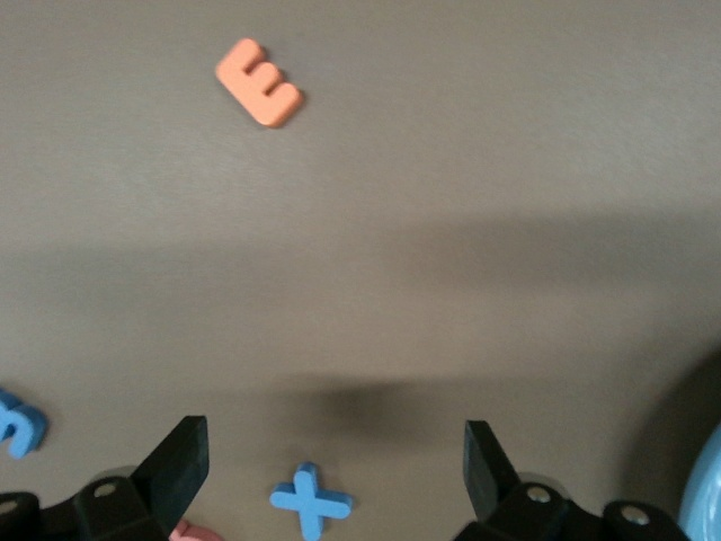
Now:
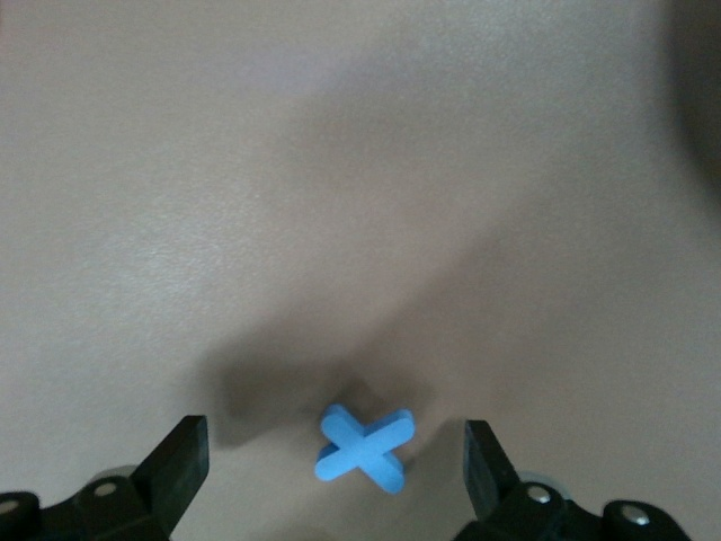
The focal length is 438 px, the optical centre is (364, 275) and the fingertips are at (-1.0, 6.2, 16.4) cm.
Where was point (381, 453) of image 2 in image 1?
[318, 515]
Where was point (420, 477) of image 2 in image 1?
out of view
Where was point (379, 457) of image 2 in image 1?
[315, 516]
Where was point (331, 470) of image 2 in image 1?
[281, 502]
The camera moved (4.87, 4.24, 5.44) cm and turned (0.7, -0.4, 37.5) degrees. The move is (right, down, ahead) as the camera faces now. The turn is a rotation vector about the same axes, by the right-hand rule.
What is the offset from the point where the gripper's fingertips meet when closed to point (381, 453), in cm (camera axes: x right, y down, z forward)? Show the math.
Match in image 1: (318, 515)
Lens distortion: small
Without the rotation = (318, 515) rotated by (-0.7, 0.4, -37.5) degrees = (479, 499)
Disparity in x = 479 - 381 = 98 px
Pixels from centre = 479 - 364 = 115 px
Depth = (focal length * move right - pixels from centre * move ahead) / disparity = (438 * 4.87 - 115 * 5.44) / 98 = (2133.06 - 625.6) / 98 = 1507.46 / 98 = 15.4 cm
Right of the camera = (x - centre x) * depth / focal length = (381 - 364) * 15.4 / 438 = 0.6 cm
Down from the camera = (y - centre y) * depth / focal length = (453 - 275) * 15.4 / 438 = 6.3 cm
From the fingertips = (right, down, depth) - fingertips = (0.6, 6.3, 15.4) - (-1.0, 6.2, 16.4) = (1.6, 0.1, -1.0) cm
Between the fingers? yes
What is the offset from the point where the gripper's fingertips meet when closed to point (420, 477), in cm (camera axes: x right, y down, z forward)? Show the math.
Match in image 1: out of view, so can't triangulate
Estimated depth ~ 16.1 cm
Right of the camera = (x - centre x) * depth / focal length = (420 - 364) * 16.1 / 438 = 2.1 cm
Down from the camera = (y - centre y) * depth / focal length = (477 - 275) * 16.1 / 438 = 7.4 cm
From the fingertips = (right, down, depth) - fingertips = (2.1, 7.4, 16.1) - (-1.0, 6.2, 16.4) = (3.1, 1.2, -0.3) cm
Between the fingers? maybe
